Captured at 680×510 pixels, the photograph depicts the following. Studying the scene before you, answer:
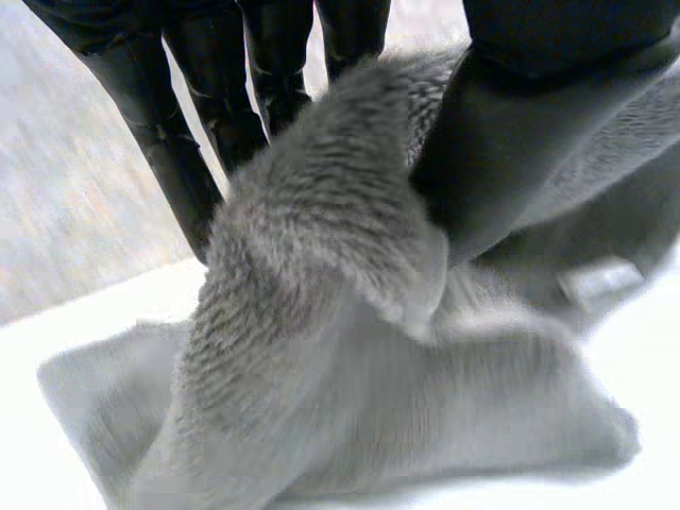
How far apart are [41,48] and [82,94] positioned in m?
0.055

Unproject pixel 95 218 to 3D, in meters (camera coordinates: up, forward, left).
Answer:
(0.050, 0.520, 0.309)

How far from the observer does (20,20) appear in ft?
1.445

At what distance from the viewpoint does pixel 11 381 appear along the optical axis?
0.381 metres

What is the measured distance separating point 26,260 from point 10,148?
128mm

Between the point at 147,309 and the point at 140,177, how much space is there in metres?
0.179

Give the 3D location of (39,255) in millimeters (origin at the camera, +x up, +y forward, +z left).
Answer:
(4, 493, 359)

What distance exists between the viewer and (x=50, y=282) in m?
0.504

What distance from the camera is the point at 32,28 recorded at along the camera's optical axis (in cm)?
44.7

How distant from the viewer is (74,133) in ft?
1.607

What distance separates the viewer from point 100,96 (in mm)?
496

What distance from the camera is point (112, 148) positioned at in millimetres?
516

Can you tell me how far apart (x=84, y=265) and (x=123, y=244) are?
0.169 feet

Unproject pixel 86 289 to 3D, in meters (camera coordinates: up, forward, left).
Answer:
(-0.040, 0.528, 0.325)

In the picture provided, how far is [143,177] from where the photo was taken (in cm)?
54.4

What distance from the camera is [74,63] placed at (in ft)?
1.562
